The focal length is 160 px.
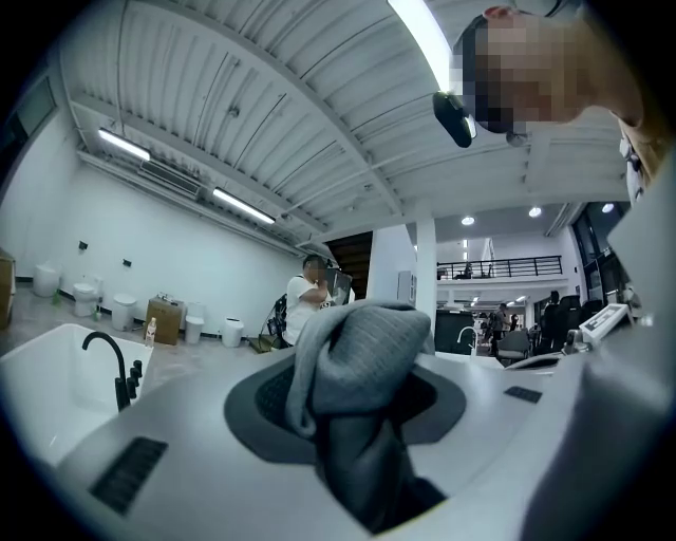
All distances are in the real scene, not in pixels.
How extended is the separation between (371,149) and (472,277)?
7278 mm

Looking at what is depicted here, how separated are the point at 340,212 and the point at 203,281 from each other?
315.4cm

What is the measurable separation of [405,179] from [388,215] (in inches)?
24.55

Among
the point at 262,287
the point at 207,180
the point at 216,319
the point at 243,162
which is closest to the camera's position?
the point at 243,162

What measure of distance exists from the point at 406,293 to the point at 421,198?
6.384 feet

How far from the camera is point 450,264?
653.7 centimetres

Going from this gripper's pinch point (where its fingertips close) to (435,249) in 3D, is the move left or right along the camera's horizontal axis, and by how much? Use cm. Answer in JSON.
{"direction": "right", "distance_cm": 122.3}

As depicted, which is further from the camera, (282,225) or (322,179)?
(282,225)

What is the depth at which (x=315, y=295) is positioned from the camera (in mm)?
1305

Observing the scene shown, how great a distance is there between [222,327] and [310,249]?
2869 mm

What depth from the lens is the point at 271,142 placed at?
1.542 metres

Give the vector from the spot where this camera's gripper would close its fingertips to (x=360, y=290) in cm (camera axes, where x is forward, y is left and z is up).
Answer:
(427.6, -55.2, -55.0)

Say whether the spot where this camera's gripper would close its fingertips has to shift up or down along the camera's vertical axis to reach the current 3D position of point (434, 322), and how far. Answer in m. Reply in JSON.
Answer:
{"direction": "down", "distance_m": 0.588}

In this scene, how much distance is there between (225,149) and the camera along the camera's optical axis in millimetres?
1590

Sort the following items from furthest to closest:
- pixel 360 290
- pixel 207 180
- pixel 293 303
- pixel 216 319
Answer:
pixel 360 290 > pixel 216 319 > pixel 207 180 > pixel 293 303

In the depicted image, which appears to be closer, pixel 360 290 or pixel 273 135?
pixel 273 135

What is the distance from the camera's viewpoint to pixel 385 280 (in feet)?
9.261

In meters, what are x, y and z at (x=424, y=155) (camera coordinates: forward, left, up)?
(1.447, -0.934, 1.264)

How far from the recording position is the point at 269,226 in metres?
3.612

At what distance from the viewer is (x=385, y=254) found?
2.900 meters

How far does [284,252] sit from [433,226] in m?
3.669

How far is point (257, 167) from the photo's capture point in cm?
194.2

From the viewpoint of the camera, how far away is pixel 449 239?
6.060 m

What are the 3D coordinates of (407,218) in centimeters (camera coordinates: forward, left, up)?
(224.3, -100.3, 75.9)

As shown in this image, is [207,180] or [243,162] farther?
[207,180]

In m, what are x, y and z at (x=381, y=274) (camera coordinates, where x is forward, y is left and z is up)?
(2.738, -0.722, -0.101)

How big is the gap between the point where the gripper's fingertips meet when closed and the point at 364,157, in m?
1.895
